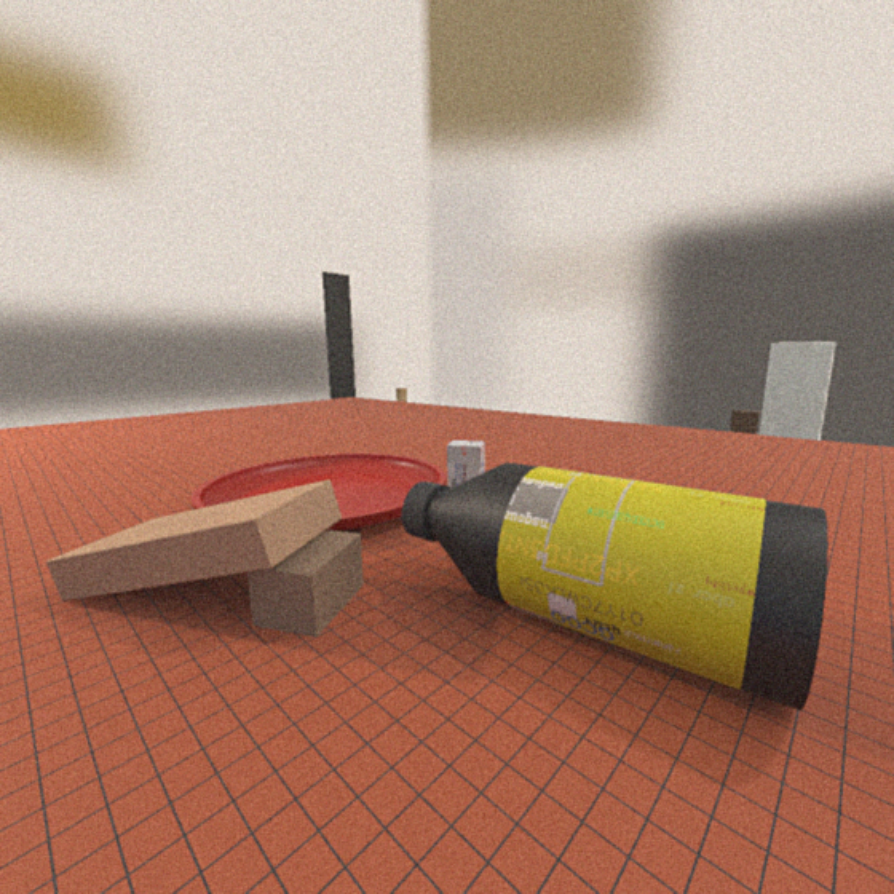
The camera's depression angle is 12 deg.
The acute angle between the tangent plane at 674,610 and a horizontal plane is 87 deg.
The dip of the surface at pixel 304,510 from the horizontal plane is 75 deg.
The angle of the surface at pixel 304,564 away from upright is 90 deg.
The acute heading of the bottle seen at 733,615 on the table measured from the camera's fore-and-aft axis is 54 deg.
